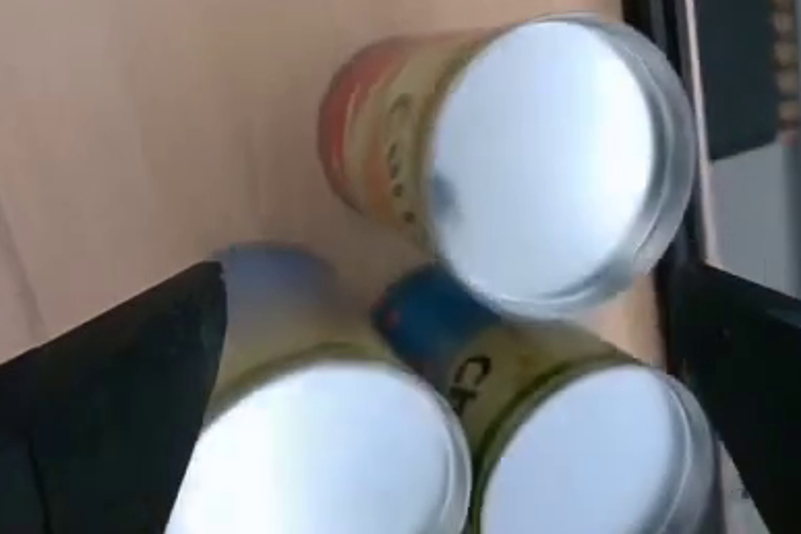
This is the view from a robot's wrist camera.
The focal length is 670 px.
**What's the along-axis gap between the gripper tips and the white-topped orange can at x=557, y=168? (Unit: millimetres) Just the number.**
41

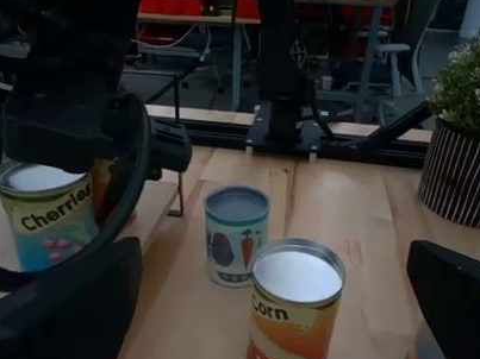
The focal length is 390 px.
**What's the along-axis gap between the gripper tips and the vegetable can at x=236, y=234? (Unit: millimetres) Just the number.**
230

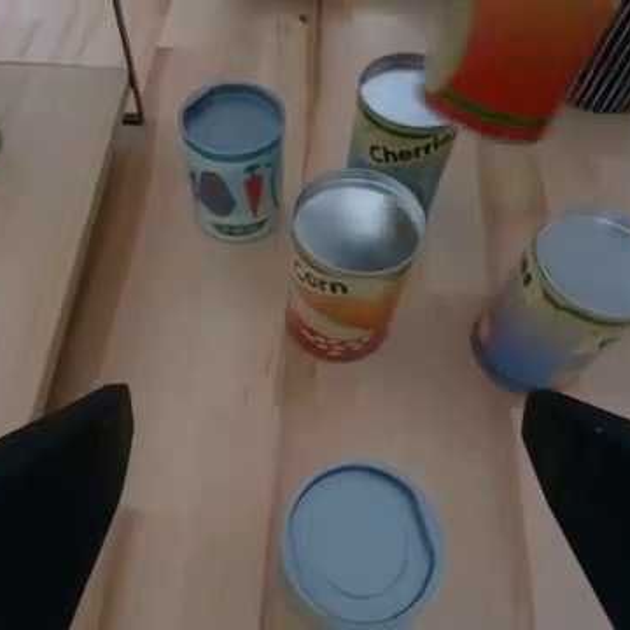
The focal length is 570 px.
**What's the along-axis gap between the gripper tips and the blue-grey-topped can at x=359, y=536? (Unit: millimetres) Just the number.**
94

